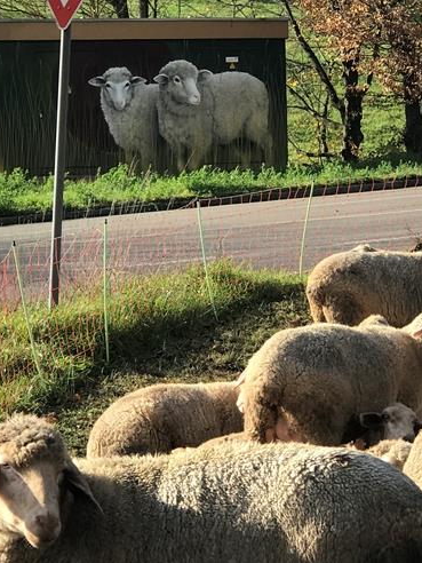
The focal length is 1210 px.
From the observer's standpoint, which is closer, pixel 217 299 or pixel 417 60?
pixel 217 299

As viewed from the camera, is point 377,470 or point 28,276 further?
point 28,276

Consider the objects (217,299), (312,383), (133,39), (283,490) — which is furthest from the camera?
(133,39)

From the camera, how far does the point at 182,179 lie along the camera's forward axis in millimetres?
19718

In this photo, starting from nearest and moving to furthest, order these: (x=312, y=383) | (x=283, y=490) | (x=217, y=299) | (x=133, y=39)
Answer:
1. (x=283, y=490)
2. (x=312, y=383)
3. (x=217, y=299)
4. (x=133, y=39)

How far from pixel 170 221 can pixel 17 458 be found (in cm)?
1036

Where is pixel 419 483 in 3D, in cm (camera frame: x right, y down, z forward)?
(101, 98, 587)

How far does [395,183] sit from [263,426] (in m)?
12.7

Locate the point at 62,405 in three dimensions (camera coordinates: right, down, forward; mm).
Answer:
(-1092, 911, 8929)

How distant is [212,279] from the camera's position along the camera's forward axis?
11.2 meters

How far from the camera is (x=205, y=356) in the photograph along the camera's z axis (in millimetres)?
9948

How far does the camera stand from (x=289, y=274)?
11.8m

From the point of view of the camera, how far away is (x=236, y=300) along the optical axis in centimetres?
1112

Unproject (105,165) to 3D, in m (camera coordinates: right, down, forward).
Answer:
(-1.85, -2.04, 21.24)

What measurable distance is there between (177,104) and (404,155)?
5.25 metres

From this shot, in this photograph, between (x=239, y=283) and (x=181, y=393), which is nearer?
(x=181, y=393)

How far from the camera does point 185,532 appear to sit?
492cm

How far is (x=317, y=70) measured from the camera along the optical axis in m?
26.3

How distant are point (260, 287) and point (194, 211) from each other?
489 cm

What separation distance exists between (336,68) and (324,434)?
20.6 meters

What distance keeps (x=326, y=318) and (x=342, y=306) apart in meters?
0.19

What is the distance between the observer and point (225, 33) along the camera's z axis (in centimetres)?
2175

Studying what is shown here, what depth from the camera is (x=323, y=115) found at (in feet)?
90.0
